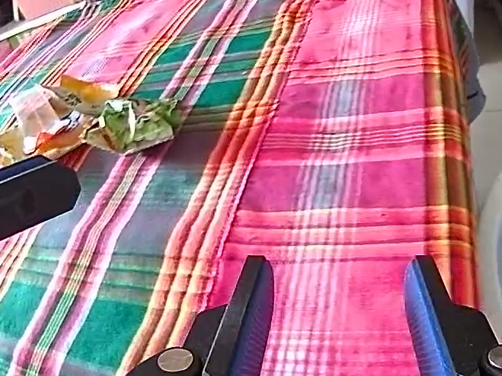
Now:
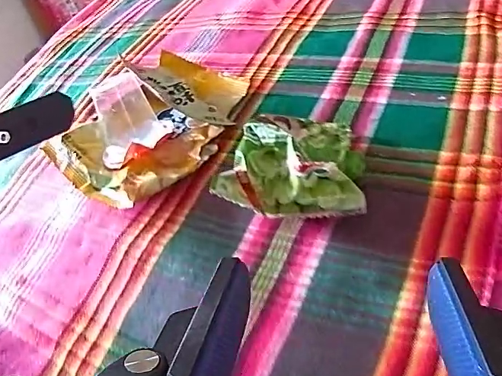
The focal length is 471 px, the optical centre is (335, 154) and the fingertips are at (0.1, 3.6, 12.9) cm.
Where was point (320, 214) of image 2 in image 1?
[148, 145]
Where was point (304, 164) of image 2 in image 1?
[137, 117]
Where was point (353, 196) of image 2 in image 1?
[165, 129]
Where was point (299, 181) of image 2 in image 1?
[135, 127]
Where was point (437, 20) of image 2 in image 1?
[255, 24]
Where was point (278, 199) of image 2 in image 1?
[125, 142]
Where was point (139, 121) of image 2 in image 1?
[46, 121]
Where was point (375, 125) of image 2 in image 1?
[197, 98]
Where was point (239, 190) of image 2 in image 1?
[101, 140]
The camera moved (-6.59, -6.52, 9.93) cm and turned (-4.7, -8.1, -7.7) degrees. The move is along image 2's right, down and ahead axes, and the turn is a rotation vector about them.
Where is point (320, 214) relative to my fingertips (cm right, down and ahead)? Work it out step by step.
Match in image 1: (148, 145)
Lens distortion: significant, but it mostly cancels in the depth
With the camera's turn undone = (148, 145) rotated by (4.7, 8.1, 7.7) degrees = (226, 88)
Disparity in y = 88 - 214 = -126 px
Pixels from centre = 88 - 154 = -66 px
Depth = (focal length × move down - pixels from centre × move ahead) / disparity = (471 × (-6.52) - (-66) × 9.93) / (-126) = (-3070.92 - (-655.38)) / (-126) = -2415.54 / (-126) = 19.2 cm
Right of the camera = (x - centre x) × depth / focal length = (320 - 335) × 19.2 / 471 = -0.6 cm
Down from the camera = (y - centre y) × depth / focal length = (214 - 154) × 19.2 / 471 = 2.4 cm
From the fingertips = (right, down, depth) - fingertips = (-0.6, 2.4, 19.2) - (0.1, 3.6, 12.9) = (-0.7, -1.2, 6.3) cm
Between the fingers? no
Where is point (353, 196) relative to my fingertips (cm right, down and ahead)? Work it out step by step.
Match in image 1: (165, 129)
Lens distortion: small
With the camera's turn undone = (165, 129) rotated by (4.7, 8.1, 7.7) degrees = (243, 74)
Disparity in y = 74 - 196 = -122 px
Pixels from centre = 74 - 154 = -80 px
Depth = (focal length × move down - pixels from centre × move ahead) / disparity = (471 × (-6.52) - (-80) × 9.93) / (-122) = (-3070.92 - (-794.4)) / (-122) = -2276.52 / (-122) = 18.7 cm
Right of the camera = (x - centre x) × depth / focal length = (353 - 335) × 18.7 / 471 = 0.7 cm
Down from the camera = (y - centre y) × depth / focal length = (196 - 154) × 18.7 / 471 = 1.7 cm
From the fingertips = (right, down, depth) - fingertips = (0.7, 1.7, 18.7) - (0.1, 3.6, 12.9) = (0.6, -1.9, 5.8) cm
Between the fingers? no
